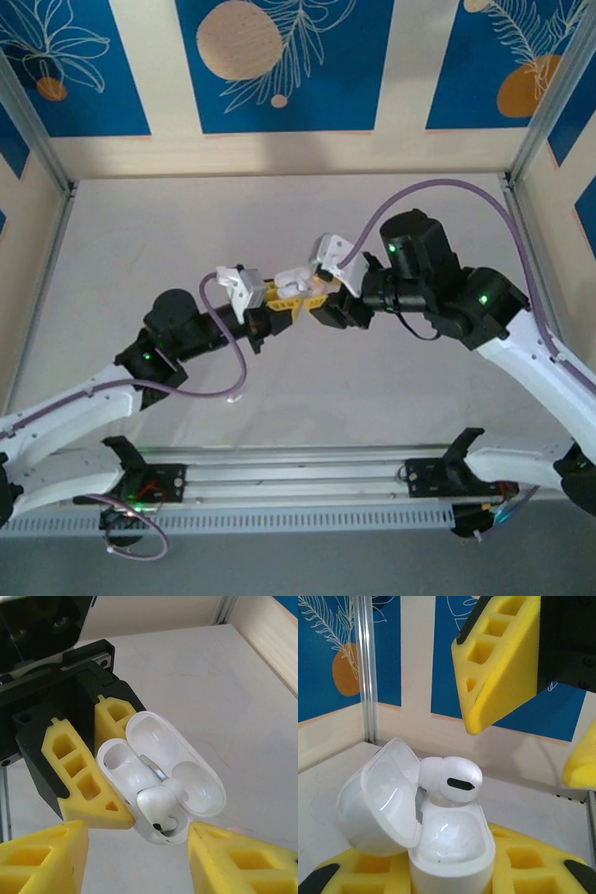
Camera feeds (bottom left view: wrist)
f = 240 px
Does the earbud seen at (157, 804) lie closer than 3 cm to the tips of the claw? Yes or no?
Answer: yes
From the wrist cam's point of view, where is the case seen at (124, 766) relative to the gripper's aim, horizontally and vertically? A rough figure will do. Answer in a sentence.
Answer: In the plane at right angles to the fingers, the tool must move to align with the case seen at (124, 766) by 1 cm to the left and 1 cm up.
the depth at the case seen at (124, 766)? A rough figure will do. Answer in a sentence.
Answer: Along the camera's viewing axis, the case seen at (124, 766) is 12 cm out.
